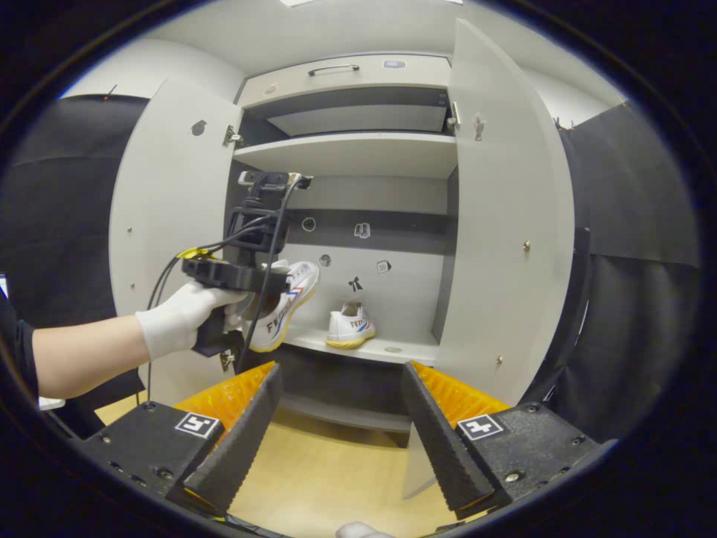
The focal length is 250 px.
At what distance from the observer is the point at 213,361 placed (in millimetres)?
430

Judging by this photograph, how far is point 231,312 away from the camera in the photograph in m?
0.24

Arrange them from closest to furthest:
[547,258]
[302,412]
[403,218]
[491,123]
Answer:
1. [547,258]
2. [491,123]
3. [302,412]
4. [403,218]

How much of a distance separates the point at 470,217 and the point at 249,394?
1.076 ft

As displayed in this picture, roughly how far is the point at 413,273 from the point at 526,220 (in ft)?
1.68

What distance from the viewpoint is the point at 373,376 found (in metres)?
0.62

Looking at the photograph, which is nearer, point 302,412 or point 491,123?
point 491,123

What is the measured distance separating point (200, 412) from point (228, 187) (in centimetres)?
52.7

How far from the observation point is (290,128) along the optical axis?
1.950 feet

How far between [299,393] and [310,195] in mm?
633

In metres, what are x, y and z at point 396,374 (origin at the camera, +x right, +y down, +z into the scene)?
(0.116, 0.352, 0.638)

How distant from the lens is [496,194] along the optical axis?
20.3 centimetres

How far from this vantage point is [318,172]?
62.1 cm

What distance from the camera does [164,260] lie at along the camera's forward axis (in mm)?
316

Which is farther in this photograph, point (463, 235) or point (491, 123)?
point (463, 235)

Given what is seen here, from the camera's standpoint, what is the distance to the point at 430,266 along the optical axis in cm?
64.0

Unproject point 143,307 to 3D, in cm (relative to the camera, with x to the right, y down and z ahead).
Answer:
(-35.5, 7.1, 27.3)

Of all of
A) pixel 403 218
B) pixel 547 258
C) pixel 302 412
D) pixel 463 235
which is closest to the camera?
pixel 547 258

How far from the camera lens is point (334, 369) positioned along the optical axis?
64.6 cm

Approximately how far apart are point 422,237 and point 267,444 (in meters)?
0.74

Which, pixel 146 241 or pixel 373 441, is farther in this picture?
pixel 373 441

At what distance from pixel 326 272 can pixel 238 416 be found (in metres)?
0.64

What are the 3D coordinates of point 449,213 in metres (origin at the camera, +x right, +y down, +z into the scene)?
(0.233, -0.160, 0.562)
